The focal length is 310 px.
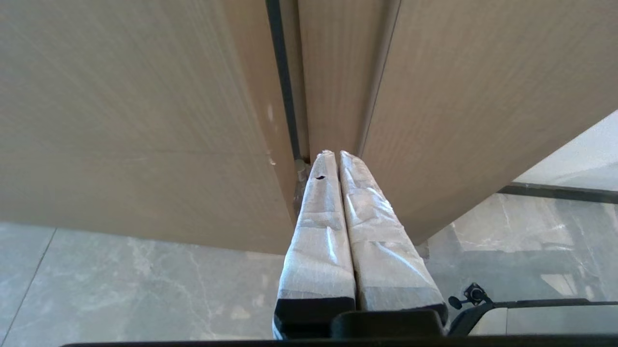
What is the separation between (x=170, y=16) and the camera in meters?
0.137

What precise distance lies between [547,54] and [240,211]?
0.342m

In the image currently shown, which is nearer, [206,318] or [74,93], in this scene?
[74,93]

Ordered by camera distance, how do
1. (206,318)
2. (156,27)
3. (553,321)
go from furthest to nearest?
(206,318), (553,321), (156,27)

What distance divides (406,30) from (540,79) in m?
0.104

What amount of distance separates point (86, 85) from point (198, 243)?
524 millimetres

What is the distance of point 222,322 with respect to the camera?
625mm

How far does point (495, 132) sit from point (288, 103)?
0.187 m

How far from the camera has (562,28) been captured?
7.07 inches

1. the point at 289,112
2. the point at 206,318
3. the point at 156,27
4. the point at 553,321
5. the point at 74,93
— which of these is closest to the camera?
the point at 156,27

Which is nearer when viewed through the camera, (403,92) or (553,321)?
(403,92)

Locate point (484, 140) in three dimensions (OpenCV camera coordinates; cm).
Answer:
(16.2, -3.6, 29.2)

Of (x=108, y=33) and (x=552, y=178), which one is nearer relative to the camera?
(x=108, y=33)

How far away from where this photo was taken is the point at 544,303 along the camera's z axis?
433 millimetres

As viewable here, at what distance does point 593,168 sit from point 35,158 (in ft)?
2.975

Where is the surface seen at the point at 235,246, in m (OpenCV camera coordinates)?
(-0.155, 0.144, 0.662)

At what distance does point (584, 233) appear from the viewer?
0.704 m

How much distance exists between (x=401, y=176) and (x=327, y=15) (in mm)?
232

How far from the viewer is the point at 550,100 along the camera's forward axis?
23.5 cm

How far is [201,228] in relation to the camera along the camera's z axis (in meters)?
0.536

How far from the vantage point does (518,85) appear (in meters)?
0.224

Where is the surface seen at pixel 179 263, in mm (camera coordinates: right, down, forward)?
(-282, 185, 683)

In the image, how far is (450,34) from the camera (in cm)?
19.1
